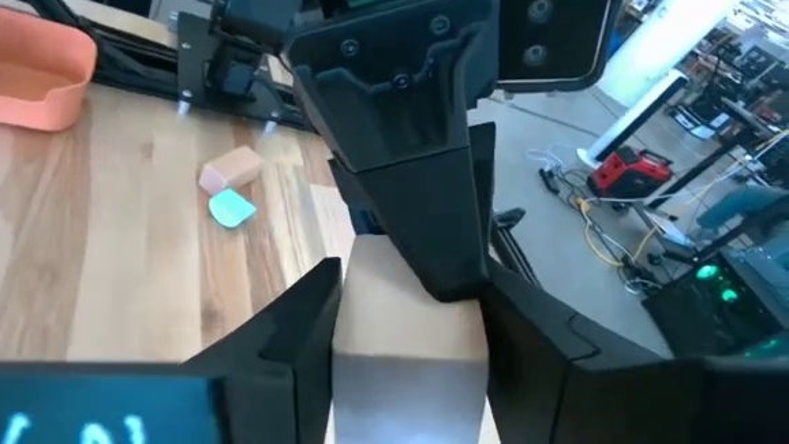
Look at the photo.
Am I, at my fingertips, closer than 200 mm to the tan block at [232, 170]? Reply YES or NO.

NO

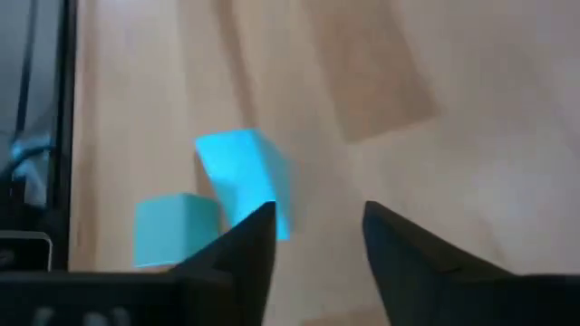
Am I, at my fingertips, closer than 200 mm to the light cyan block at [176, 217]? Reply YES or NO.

YES

